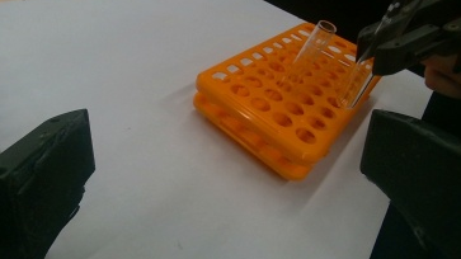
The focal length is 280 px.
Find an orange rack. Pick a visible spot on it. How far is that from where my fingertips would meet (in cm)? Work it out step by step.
Where the fingertips would meet: pixel (222, 119), depth ≈ 11.2 cm
Orange rack: pixel (286, 121), depth ≈ 23.4 cm
Forward = object depth - fingertip depth = 23.4 - 11.2 = 12.2 cm
Right of the fingertips ≈ 6.5 cm
Down from the fingertips ≈ 0.4 cm
Total distance = √(forward² + right² + down²) = √(12.2² + 6.5² + 0.4²) = 13.8 cm
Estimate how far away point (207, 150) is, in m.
0.25
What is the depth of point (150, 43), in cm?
36.4
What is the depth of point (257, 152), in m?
0.24
